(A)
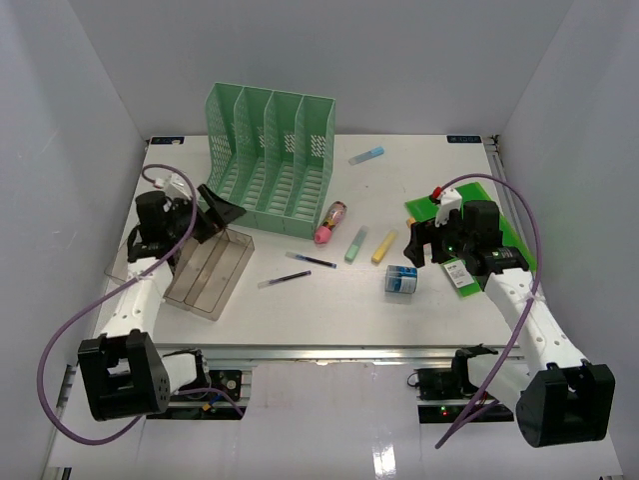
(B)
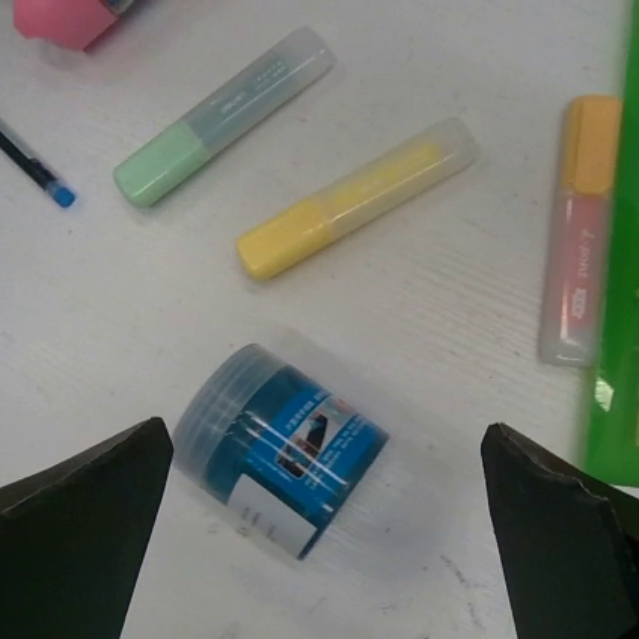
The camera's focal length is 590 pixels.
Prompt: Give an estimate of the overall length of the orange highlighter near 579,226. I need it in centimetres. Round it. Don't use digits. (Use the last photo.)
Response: twelve centimetres

